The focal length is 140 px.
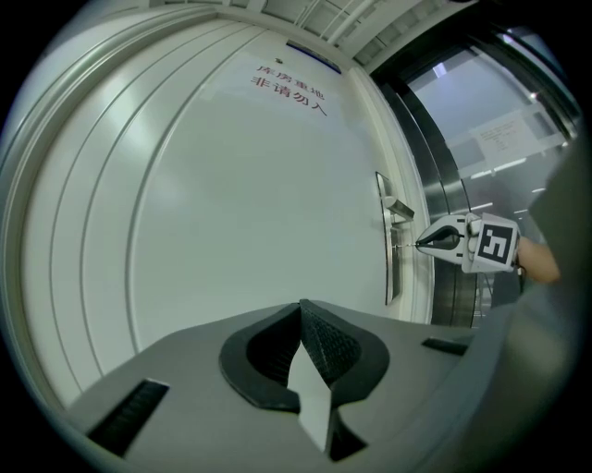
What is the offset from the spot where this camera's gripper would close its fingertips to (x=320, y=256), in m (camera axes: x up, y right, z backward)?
(0.022, 0.023, -0.088)

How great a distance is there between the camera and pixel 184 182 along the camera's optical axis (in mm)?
125

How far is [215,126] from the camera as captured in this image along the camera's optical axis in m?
0.146

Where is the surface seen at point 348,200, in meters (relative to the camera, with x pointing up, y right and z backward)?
(0.065, 0.092, -0.246)

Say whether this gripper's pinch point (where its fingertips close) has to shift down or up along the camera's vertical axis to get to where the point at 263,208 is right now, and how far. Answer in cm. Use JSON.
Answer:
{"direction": "up", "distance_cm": 8.6}

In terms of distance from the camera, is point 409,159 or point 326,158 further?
point 409,159

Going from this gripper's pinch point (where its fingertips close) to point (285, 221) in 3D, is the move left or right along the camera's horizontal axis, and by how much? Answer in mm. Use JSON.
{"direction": "left", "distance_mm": 25}

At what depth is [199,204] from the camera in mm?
131

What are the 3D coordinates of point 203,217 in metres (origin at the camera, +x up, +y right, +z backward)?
(0.019, -0.103, -0.132)

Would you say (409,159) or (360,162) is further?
(409,159)

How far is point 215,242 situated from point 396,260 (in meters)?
0.365

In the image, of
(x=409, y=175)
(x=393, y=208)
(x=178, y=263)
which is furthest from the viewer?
(x=409, y=175)

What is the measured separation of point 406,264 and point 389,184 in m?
0.225

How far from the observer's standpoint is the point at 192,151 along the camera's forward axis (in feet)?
0.429

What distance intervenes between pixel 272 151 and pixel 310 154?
69 millimetres

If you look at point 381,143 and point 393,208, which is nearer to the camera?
point 393,208

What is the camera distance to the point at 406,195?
1.106 ft

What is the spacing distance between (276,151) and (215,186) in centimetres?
10.2

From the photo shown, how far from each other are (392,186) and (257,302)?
436 millimetres

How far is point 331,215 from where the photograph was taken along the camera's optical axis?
0.719ft

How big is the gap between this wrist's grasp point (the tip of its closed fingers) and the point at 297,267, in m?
0.069

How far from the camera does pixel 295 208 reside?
0.619 ft

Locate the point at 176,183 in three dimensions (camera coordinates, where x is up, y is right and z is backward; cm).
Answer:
(5.7, -13.6, -12.0)

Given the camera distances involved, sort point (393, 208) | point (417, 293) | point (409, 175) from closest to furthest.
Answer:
1. point (393, 208)
2. point (417, 293)
3. point (409, 175)

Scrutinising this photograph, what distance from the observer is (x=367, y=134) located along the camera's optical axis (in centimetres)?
35.0

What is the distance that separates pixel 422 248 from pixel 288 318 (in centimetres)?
30.5

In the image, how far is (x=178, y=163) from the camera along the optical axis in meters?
0.122
